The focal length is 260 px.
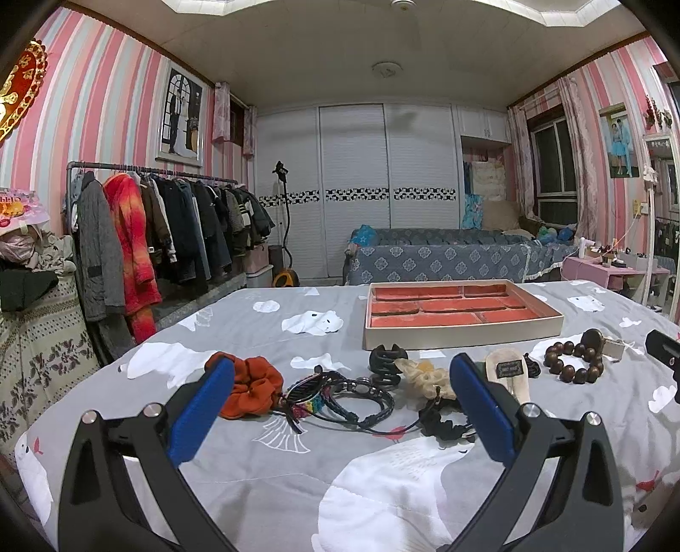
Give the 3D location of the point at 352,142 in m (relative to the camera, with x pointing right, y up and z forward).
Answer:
(0.161, 1.898, 3.294)

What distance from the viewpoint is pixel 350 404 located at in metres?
0.244

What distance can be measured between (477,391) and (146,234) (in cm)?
155.4

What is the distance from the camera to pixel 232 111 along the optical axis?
277.5 centimetres

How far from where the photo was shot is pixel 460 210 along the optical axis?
3.368 meters

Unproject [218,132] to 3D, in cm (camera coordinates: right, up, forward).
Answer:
(-134.5, 161.9, 233.3)

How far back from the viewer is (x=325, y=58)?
6.873ft

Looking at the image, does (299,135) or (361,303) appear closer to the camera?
(361,303)

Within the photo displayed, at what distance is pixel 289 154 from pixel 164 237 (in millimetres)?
2720

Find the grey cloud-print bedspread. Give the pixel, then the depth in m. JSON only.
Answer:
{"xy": [264, 480], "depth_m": 0.149}

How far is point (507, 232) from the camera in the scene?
2941 mm

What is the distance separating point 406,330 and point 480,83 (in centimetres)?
365.0

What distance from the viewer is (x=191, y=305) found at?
1.682 meters

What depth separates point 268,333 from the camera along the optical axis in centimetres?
41.2

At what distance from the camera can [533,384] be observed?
221 millimetres

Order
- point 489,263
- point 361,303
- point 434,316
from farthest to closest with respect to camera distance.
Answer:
point 489,263, point 361,303, point 434,316

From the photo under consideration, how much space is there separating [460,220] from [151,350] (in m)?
3.799
